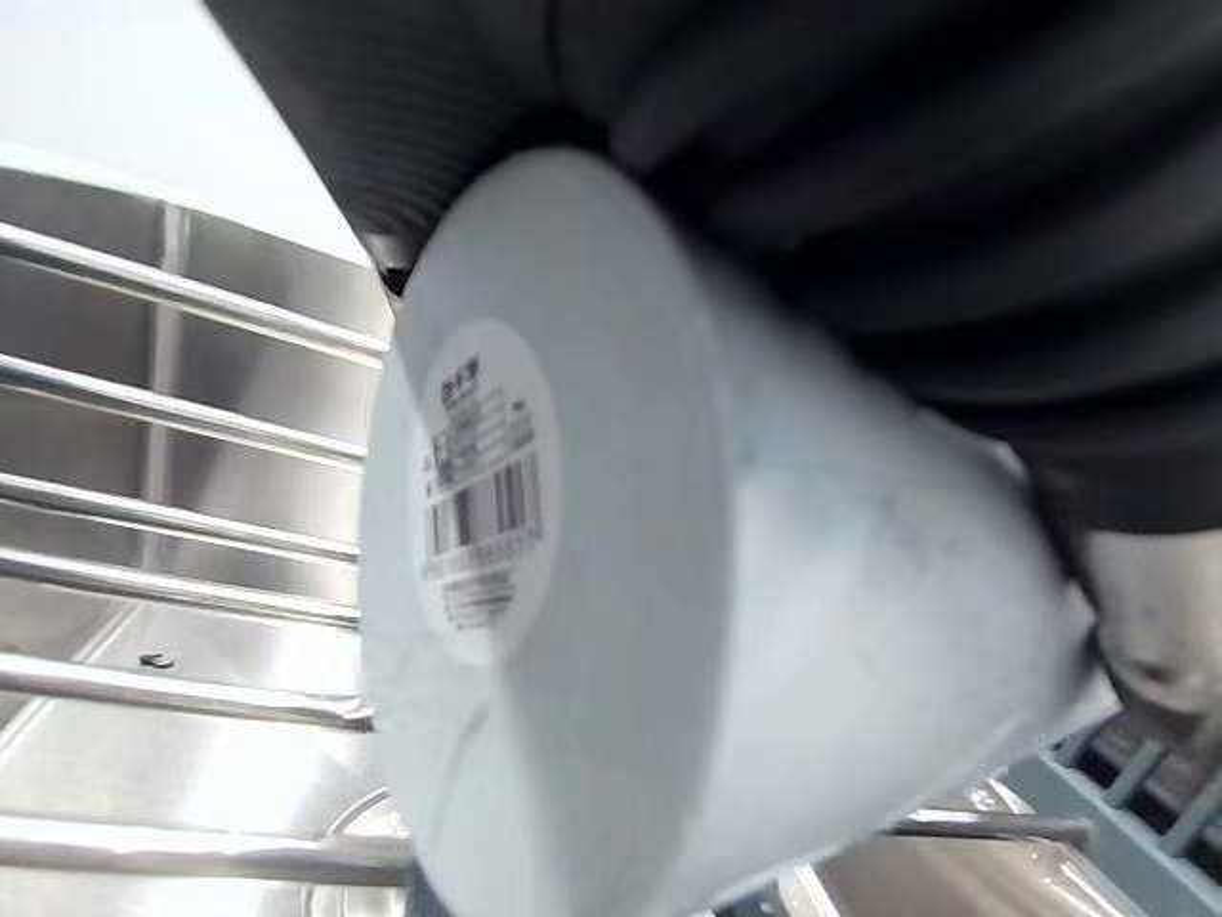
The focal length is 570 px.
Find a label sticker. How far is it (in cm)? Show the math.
Position in the image: (485, 463)
Edges: (484, 319), (484, 663)
Apparent size = 663 - 319 = 344 px
Physical size ≈ 4.2 cm
Depth = focal length * physical size / apparent size = 570 * 4.2 / 344 = 7.0 cm
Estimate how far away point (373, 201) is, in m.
0.081
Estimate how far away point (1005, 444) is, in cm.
6.2
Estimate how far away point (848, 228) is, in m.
0.052
